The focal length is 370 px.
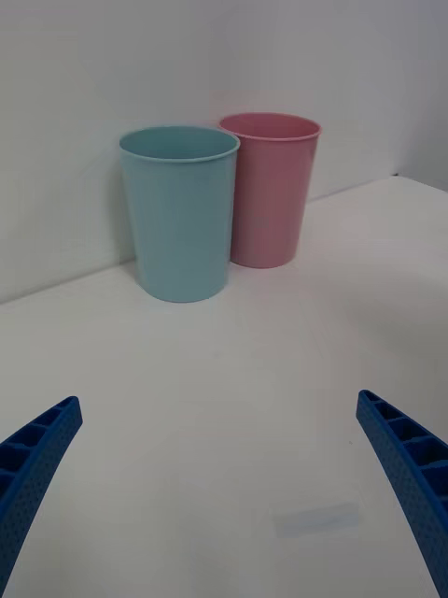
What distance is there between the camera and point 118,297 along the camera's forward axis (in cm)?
56.7

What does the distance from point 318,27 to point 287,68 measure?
84 mm

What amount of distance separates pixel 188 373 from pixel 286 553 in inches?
8.32

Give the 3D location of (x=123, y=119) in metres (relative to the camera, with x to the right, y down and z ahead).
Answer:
(-0.140, -0.257, 0.516)

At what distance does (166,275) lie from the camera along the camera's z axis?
52.5 cm

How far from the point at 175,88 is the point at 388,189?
2.002ft

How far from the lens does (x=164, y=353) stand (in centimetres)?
46.9

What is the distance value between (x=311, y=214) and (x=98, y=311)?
1.629 feet

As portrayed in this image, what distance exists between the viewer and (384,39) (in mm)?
703

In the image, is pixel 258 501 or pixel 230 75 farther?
pixel 230 75

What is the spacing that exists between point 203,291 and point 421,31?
71.9cm

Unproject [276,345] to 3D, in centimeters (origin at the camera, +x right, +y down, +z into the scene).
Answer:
(7.0, 5.8, 47.9)

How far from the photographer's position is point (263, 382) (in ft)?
1.41

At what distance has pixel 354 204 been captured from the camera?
32.95 inches

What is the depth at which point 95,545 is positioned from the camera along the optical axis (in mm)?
299

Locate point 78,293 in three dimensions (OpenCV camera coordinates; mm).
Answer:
(-226, -11, 575)

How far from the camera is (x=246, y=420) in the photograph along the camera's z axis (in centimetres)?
39.1

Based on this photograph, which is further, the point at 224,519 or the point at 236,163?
the point at 236,163

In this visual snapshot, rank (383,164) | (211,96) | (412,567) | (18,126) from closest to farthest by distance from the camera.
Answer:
(412,567)
(18,126)
(211,96)
(383,164)

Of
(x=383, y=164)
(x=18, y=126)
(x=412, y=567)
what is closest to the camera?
(x=412, y=567)

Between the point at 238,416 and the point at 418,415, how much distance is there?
0.19 metres

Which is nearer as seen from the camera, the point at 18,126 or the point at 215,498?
the point at 215,498

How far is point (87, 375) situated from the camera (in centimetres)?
44.2
